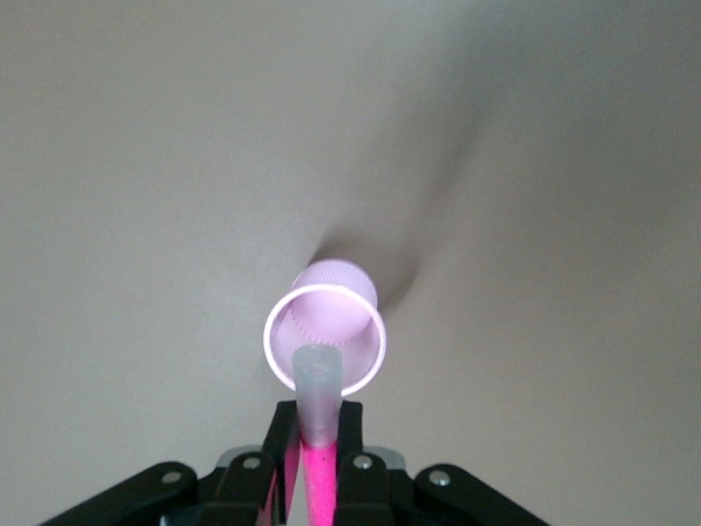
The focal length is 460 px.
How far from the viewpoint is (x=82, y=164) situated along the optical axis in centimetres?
40.6

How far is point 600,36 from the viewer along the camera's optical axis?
0.37 metres

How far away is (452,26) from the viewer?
372 mm

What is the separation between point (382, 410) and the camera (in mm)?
450

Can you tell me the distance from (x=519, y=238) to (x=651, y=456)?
267 mm

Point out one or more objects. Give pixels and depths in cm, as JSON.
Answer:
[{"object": "slim magenta-pink marker", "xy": [316, 458], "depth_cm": 15.5}]

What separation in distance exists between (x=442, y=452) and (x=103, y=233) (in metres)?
0.39

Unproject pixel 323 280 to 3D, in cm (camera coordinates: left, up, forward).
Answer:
(2.0, -1.3, 33.6)

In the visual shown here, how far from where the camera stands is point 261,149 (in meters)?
0.40

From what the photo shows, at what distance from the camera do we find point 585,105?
1.253ft

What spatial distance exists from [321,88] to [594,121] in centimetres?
23.1

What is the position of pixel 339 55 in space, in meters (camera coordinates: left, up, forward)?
(0.009, 0.171, 0.380)

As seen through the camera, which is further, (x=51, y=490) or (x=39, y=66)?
(x=51, y=490)

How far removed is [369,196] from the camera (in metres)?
0.40

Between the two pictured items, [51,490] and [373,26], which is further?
[51,490]

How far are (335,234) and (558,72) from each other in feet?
0.75

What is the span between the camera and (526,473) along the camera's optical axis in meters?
0.46

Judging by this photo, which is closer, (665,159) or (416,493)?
(416,493)
